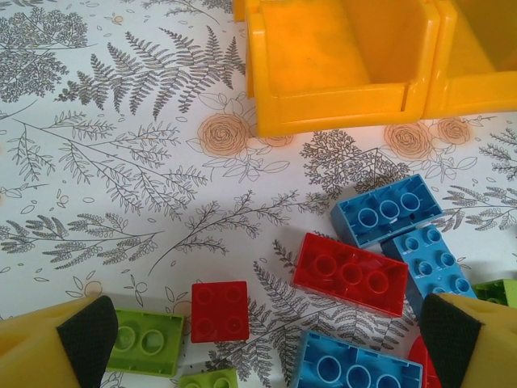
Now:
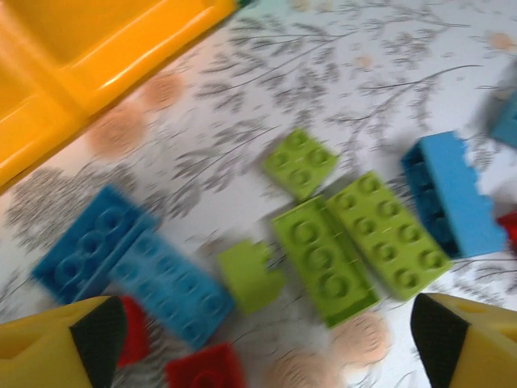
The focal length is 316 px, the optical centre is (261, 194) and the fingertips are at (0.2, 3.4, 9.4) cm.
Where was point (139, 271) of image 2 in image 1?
[418, 250]
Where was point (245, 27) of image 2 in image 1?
out of view
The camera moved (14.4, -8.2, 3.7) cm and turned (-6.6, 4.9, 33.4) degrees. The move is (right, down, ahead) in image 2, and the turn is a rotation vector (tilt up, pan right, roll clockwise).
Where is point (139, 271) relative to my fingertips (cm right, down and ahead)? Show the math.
In image 1: (418, 250)
Lens distortion: small
Without the rotation = (418, 250) rotated by (6.6, -4.9, -33.4) degrees = (382, 129)
Parallax in x = 382 − 139 = 243 px
Pixels from centre = 382 − 261 = 121 px
Depth = (focal length × move right − pixels from centre × move ahead) / parallax = (316 × 14.4 − 121 × 3.7) / 243 = (4550.4 − 447.7) / 243 = 4102.7 / 243 = 16.9 cm
Right of the camera = (x − centre x) × depth / focal length = (139 − 261) × 16.9 / 316 = -6.5 cm
Down from the camera = (y − centre y) × depth / focal length = (271 − 194) × 16.9 / 316 = 4.1 cm
Offset = (right, down, depth) − fingertips = (-6.5, 4.1, 16.9) − (0.2, 3.4, 9.4) = (-6.7, 0.7, 7.5) cm
Is that point where the fingertips would close? no
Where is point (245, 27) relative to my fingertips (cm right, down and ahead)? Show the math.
In image 1: out of view, so can't triangulate
Depth ≈ 23.0 cm
Right of the camera = (x − centre x) × depth / focal length = (245 − 261) × 23.0 / 316 = -1.2 cm
Down from the camera = (y − centre y) × depth / focal length = (27 − 194) × 23.0 / 316 = -12.2 cm
Offset = (right, down, depth) − fingertips = (-1.2, -12.2, 23.0) − (0.2, 3.4, 9.4) = (-1.4, -15.6, 13.6) cm
Is that point where the fingertips would close? no
